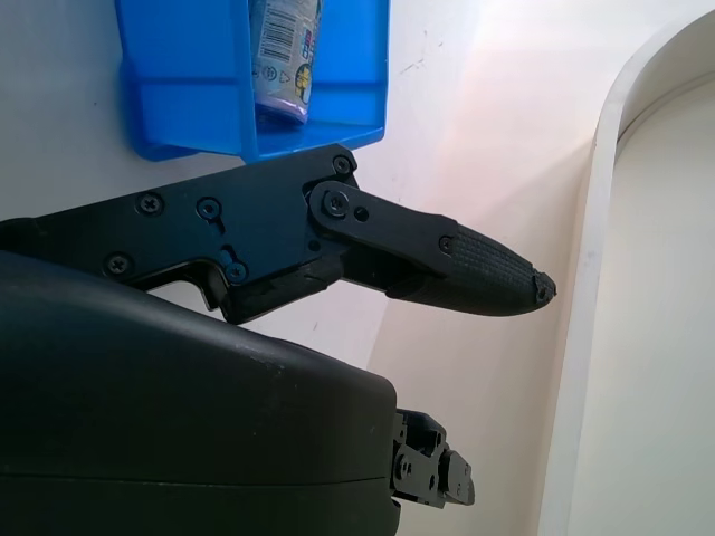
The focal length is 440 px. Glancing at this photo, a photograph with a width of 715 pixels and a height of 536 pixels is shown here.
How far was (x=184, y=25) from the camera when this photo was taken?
172 mm

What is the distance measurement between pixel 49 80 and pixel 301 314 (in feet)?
0.873

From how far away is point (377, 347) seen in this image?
55.8cm

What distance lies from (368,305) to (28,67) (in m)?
0.408

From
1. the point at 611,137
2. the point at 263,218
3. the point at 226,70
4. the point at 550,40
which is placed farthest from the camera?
the point at 550,40

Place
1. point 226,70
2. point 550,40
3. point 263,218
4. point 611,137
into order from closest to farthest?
1. point 263,218
2. point 226,70
3. point 611,137
4. point 550,40

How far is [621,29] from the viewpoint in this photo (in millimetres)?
605

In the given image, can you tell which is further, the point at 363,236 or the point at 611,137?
the point at 611,137

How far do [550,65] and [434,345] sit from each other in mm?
430

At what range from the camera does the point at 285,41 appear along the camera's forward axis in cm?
18.3

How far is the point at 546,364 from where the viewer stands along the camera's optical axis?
1.611ft

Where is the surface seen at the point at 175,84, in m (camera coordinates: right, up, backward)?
(-0.081, 0.078, -0.184)

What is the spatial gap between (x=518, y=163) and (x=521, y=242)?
11.3 cm

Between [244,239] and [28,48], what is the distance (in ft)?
0.496

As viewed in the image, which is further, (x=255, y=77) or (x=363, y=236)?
(x=255, y=77)

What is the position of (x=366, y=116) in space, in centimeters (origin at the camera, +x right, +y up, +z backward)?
(0.0, 10.6, -30.5)

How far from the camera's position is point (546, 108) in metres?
0.599

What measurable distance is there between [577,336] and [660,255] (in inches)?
9.39

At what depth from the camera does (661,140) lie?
563 millimetres

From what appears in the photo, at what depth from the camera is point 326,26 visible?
290 mm

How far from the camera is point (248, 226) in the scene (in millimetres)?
77

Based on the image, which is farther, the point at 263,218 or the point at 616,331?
the point at 616,331

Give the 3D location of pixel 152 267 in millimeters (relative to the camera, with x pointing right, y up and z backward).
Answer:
(-34, 0, -70)
